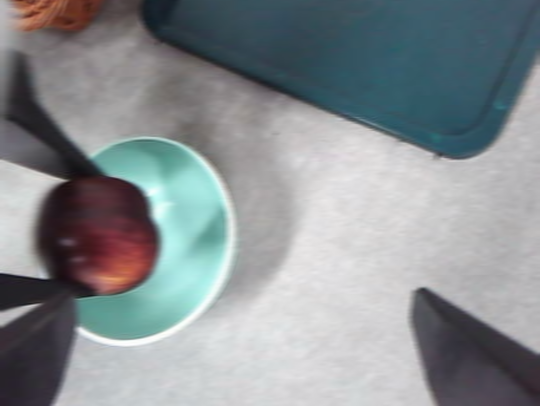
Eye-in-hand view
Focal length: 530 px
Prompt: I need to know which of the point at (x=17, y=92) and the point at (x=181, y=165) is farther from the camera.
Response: The point at (x=181, y=165)

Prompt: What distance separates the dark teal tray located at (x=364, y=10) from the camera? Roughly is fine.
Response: 36 cm

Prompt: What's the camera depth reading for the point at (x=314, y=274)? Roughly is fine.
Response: 33 cm

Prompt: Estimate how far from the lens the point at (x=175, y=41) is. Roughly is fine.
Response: 38 cm

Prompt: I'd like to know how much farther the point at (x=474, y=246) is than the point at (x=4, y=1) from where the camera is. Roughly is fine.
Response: 14 cm

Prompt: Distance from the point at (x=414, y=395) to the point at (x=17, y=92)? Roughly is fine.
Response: 26 cm

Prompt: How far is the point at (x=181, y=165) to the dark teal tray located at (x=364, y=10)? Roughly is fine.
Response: 16 cm

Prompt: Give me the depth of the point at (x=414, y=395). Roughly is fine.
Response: 31 cm

